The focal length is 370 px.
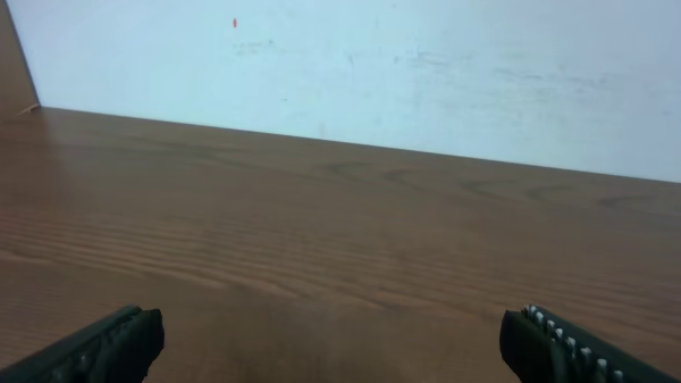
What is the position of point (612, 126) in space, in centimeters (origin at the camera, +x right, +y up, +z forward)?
(42.6, 10.1, 58.1)

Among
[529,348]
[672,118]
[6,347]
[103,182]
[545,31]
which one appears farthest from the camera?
[672,118]

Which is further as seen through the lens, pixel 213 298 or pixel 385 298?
pixel 385 298

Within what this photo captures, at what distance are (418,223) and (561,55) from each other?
0.34 meters

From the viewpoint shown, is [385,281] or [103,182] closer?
[385,281]

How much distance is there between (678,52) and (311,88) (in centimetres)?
52.8

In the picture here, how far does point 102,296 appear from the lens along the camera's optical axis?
0.30 metres

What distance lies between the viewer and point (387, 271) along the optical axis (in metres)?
0.36

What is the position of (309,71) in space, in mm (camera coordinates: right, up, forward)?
(-49, 186, 573)

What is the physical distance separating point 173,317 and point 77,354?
0.25 m

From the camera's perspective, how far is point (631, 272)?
15.61 inches

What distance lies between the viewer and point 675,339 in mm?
322

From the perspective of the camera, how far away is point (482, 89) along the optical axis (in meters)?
0.57

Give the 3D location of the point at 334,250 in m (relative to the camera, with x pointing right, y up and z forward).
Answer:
(-0.007, -0.061, 0.379)

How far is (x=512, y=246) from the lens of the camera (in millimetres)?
415

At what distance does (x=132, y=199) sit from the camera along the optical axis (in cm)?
42.0

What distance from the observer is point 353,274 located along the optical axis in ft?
1.15

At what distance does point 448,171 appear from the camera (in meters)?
0.56

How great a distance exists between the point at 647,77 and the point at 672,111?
7.4 cm

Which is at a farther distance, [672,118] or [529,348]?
[672,118]

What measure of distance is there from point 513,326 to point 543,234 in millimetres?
401

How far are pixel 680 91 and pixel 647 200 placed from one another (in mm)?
169

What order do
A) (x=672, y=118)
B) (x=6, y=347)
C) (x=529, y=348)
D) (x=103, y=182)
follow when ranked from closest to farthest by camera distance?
(x=529, y=348)
(x=6, y=347)
(x=103, y=182)
(x=672, y=118)
